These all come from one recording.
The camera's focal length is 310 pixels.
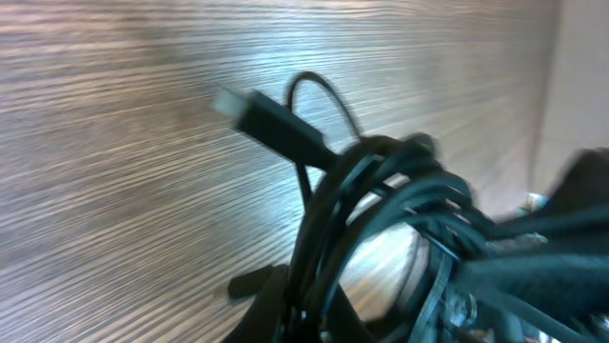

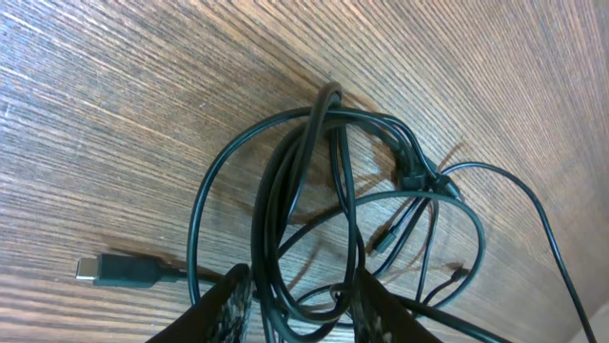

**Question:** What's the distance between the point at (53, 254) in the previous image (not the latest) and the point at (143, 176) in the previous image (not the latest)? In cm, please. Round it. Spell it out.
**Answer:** five centimetres

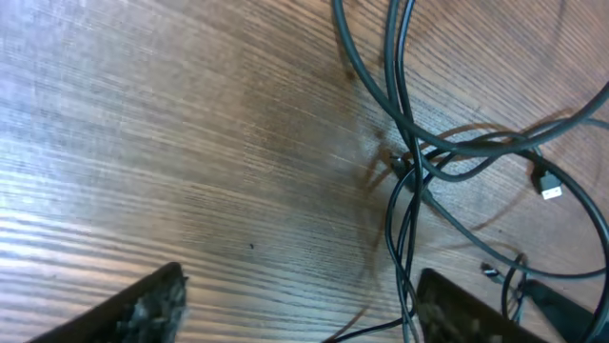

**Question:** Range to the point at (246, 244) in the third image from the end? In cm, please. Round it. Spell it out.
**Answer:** nineteen centimetres

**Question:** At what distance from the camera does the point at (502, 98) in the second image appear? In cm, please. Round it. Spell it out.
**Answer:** twenty centimetres

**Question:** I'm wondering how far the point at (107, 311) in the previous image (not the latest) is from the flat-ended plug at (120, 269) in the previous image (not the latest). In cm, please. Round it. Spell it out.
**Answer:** four centimetres

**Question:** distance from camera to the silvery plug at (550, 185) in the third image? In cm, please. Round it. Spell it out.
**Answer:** twenty-three centimetres

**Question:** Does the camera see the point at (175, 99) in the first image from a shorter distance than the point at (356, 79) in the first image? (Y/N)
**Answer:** Y

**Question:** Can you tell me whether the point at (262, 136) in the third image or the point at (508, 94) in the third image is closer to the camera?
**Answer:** the point at (262, 136) in the third image

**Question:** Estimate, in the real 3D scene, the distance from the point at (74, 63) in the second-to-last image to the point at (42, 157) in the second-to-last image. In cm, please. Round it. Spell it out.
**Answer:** three centimetres

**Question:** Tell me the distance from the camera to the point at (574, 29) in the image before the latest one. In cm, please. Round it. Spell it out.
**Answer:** twenty-one centimetres

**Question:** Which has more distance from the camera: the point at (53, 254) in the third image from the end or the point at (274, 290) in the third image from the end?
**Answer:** the point at (53, 254) in the third image from the end

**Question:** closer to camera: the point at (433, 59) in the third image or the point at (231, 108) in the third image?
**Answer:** the point at (231, 108) in the third image

